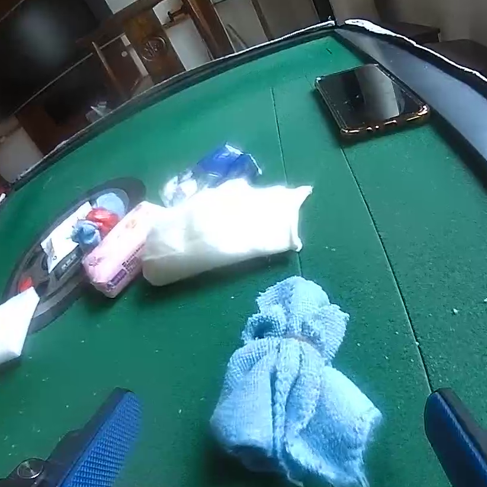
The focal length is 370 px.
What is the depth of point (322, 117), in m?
0.32
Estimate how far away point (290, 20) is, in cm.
177.4
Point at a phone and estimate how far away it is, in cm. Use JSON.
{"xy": [368, 99], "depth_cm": 29.8}
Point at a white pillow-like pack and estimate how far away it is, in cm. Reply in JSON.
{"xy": [223, 234], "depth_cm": 21.3}
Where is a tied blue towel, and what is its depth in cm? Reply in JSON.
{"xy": [293, 394], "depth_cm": 12.3}
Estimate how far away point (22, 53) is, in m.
1.60
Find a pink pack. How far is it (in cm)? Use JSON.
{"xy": [119, 253], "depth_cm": 25.0}
